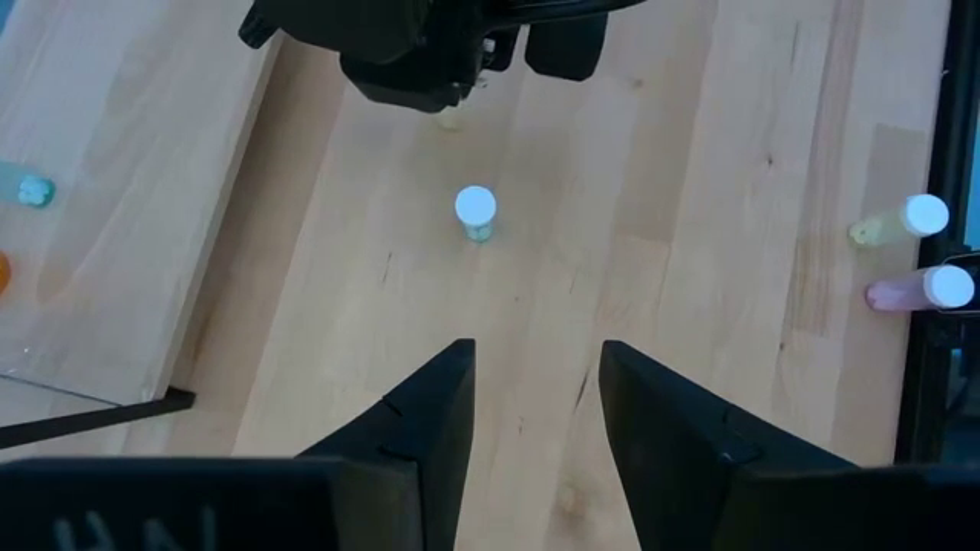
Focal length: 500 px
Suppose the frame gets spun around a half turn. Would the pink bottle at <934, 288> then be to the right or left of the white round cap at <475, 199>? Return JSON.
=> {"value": "left"}
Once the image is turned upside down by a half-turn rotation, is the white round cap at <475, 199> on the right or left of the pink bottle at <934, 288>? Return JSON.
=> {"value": "right"}
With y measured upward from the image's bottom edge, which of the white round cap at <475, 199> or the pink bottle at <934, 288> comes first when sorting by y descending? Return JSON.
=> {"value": "the white round cap"}
